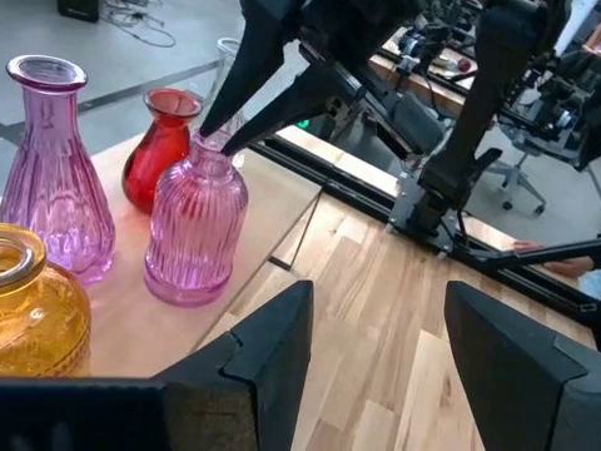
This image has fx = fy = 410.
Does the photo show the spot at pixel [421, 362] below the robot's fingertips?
yes
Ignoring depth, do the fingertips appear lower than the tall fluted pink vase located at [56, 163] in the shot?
yes
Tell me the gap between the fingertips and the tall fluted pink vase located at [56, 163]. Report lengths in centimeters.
23.0
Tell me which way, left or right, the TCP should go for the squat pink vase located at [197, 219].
left
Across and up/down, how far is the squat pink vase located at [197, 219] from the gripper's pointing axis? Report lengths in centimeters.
10.7 to the left and 2.8 down
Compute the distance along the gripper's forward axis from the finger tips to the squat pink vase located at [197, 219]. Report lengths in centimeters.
14.9
